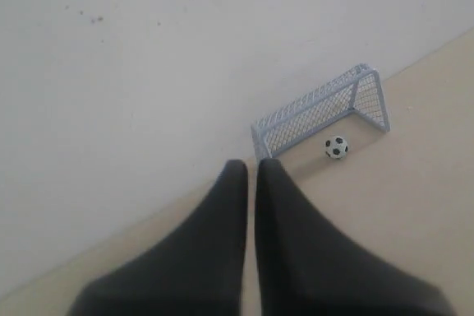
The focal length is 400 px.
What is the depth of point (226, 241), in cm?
7.2
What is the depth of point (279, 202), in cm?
8.8
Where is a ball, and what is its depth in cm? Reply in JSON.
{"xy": [337, 146], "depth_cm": 65.0}
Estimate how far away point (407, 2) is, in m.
0.702
